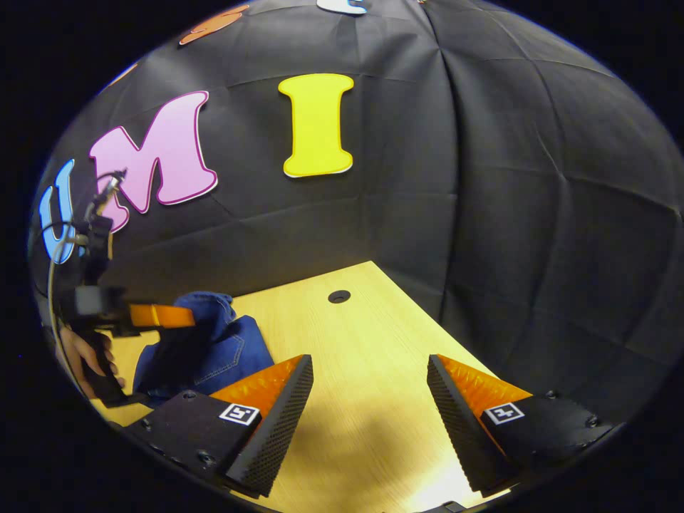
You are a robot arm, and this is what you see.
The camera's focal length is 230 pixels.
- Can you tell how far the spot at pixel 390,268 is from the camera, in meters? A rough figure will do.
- Close to 0.71 m.
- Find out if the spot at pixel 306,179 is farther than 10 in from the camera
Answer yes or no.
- Yes
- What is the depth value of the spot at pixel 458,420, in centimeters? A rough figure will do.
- Roughly 7 cm.
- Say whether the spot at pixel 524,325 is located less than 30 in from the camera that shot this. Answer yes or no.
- Yes
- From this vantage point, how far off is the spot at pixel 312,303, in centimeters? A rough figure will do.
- About 54 cm.
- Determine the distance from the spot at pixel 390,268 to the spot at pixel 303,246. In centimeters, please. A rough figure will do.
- Around 29 cm, point to point.
